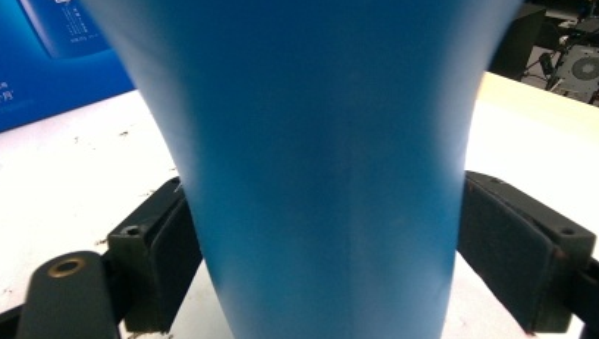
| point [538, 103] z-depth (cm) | 26.5 |
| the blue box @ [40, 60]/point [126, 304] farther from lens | blue box @ [40, 60] |
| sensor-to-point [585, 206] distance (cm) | 16.4 |
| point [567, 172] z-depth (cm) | 18.3 |
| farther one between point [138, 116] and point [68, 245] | point [138, 116] |
